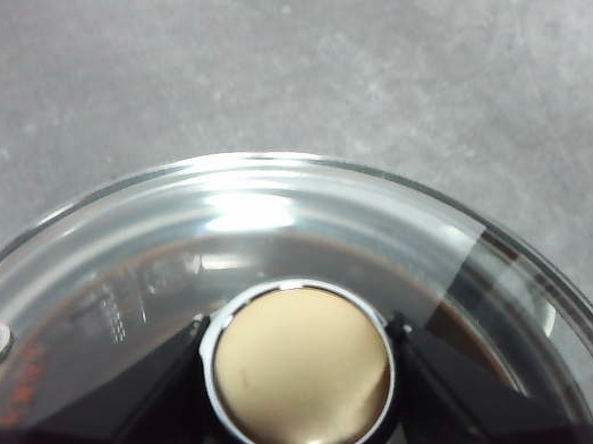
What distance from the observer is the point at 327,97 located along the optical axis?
1.627 feet

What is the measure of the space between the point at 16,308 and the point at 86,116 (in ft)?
0.978

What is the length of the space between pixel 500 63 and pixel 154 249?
490mm

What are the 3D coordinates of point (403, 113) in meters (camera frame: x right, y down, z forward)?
(0.102, -0.104, 0.494)

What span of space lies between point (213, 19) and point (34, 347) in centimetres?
45.4

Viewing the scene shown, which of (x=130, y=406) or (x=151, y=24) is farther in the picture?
(x=151, y=24)

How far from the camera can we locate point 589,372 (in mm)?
164

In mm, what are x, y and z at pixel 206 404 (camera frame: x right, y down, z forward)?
(-18, 36, 102)

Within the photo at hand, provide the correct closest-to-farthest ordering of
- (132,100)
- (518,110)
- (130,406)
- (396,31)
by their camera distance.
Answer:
(130,406)
(132,100)
(518,110)
(396,31)

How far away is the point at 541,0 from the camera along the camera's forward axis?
65.9 centimetres

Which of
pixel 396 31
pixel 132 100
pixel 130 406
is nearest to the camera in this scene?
pixel 130 406

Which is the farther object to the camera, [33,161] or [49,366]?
[33,161]

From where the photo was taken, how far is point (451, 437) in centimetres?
9.4

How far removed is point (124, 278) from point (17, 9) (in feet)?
1.491

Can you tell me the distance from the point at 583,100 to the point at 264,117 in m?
0.337

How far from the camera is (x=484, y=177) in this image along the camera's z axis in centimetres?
45.4

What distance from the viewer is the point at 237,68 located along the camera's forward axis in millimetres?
507

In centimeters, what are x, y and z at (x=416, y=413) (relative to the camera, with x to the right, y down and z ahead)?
(2.6, 4.2, 11.3)

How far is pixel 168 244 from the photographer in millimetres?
204

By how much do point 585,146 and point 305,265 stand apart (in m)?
0.408

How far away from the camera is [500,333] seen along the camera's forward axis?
178 millimetres

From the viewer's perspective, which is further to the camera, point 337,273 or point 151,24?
point 151,24

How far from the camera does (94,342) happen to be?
185mm
